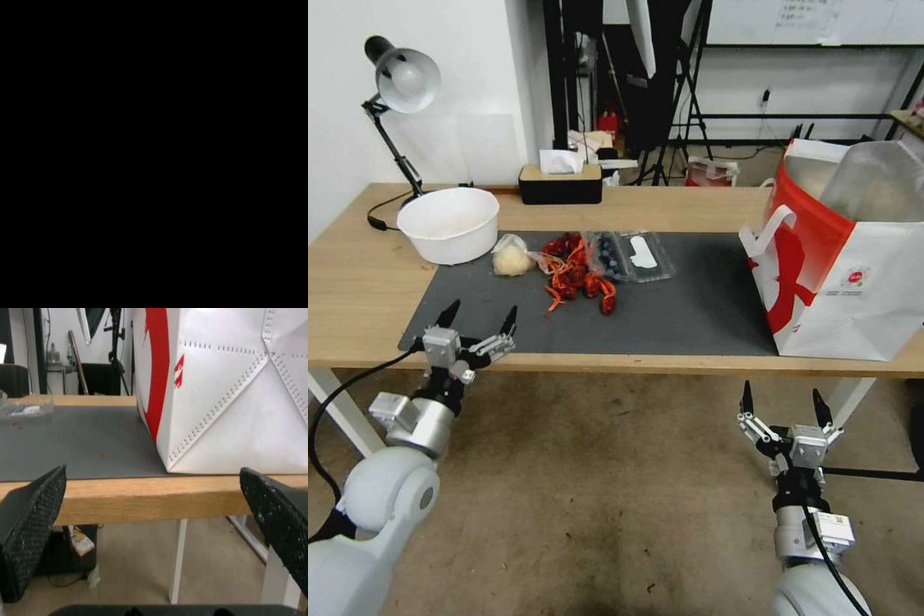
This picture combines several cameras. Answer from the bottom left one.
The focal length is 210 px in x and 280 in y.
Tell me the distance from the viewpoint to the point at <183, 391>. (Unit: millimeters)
200
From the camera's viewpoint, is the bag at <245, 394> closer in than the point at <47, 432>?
yes
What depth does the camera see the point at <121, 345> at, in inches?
99.9
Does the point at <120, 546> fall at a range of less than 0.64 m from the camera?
no
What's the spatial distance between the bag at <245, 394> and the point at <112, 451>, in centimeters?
16.0
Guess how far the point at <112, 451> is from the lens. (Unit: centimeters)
27.2
